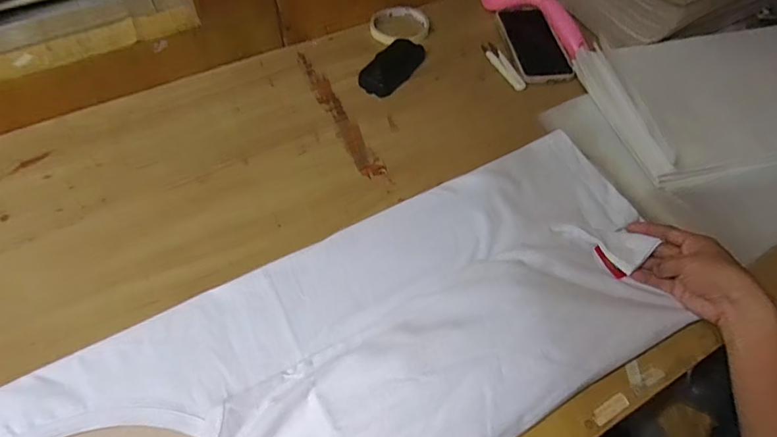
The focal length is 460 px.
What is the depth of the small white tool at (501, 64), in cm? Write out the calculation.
Edges: (484, 44), (524, 90)
True size across the line of sight ~ 8.6 cm
Size in pixels = sqrt((524 - 484)**2 + (90 - 44)**2) = 61 px
Depth = focal length * true size / size in pixels = 460 * 8.6 / 61 = 64.9 cm
